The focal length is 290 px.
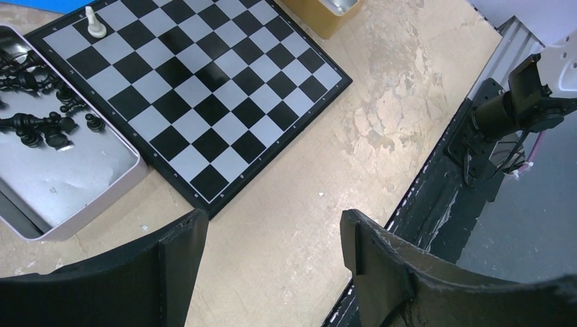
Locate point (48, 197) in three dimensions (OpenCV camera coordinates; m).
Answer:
(-0.247, 0.032, 0.293)

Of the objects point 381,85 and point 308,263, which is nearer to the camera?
point 308,263

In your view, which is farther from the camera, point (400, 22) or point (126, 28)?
point (400, 22)

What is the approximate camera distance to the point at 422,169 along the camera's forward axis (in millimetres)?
445

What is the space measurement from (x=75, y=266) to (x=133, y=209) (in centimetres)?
26.5

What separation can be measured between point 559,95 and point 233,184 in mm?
402

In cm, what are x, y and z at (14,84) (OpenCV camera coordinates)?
(-29.0, -8.5, 30.2)

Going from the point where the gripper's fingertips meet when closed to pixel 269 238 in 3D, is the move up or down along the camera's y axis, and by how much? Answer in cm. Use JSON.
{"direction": "down", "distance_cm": 6.1}

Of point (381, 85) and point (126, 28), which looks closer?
point (126, 28)

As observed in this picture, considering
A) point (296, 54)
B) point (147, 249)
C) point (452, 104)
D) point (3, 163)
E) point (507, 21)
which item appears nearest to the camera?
point (147, 249)

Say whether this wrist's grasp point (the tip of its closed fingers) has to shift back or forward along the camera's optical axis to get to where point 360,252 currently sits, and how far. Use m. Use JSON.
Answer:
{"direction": "back", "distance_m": 0.027}

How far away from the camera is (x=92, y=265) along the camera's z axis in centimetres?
7.6

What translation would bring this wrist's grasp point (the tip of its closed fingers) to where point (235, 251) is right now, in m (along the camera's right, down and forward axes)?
(-0.058, 0.073, 0.187)

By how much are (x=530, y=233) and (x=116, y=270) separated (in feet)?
1.907

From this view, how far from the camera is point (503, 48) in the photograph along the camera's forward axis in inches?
22.70

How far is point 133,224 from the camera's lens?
311 mm

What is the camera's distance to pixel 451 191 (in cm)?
44.1

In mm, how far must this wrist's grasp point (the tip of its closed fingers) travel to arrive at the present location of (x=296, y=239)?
221

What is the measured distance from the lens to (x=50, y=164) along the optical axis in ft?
0.988

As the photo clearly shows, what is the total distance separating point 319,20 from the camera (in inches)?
16.94

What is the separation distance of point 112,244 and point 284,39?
333 millimetres

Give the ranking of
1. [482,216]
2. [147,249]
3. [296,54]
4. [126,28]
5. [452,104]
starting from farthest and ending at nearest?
1. [452,104]
2. [482,216]
3. [296,54]
4. [126,28]
5. [147,249]

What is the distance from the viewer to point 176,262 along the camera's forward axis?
10.8 centimetres

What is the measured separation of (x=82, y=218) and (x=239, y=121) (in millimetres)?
189

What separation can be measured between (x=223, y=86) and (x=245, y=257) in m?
0.209

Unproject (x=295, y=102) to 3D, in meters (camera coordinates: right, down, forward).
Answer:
(0.004, -0.085, 0.389)

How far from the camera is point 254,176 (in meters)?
0.350
